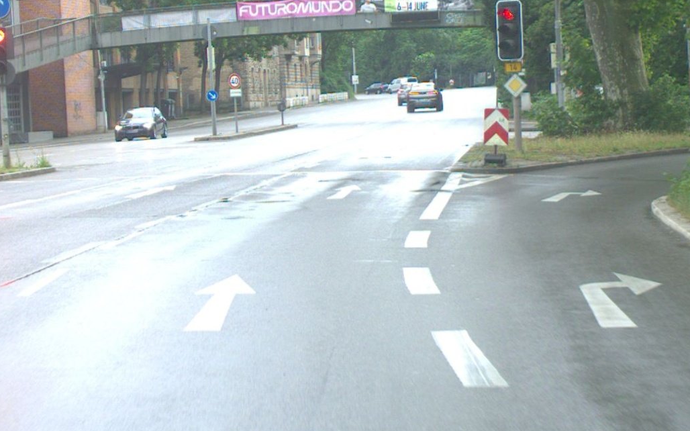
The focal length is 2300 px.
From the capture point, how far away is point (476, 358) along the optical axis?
13967mm

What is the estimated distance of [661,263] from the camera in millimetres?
21812

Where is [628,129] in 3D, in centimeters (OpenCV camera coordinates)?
(785, -236, 6395)

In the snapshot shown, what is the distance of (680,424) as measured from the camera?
35.7 ft

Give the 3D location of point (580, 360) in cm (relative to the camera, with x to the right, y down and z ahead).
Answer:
(139, 85, 1365)

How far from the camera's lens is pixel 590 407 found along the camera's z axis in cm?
1171

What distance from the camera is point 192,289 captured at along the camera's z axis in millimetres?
18940

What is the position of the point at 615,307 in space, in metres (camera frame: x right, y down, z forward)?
(2.01, 0.68, 17.23)

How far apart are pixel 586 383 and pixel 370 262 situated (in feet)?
31.5

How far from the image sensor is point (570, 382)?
12.6m

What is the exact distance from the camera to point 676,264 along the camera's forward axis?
71.6 feet

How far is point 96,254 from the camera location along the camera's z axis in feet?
76.9

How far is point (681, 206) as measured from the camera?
32.1 metres
